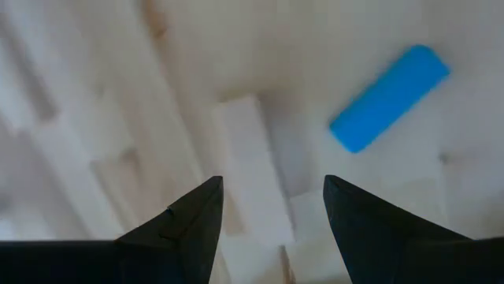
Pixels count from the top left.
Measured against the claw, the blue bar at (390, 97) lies right.
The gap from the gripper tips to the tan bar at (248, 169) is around 9.1 cm.
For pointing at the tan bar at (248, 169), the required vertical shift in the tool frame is down.
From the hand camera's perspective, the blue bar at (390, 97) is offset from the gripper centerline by 2.8 cm up.
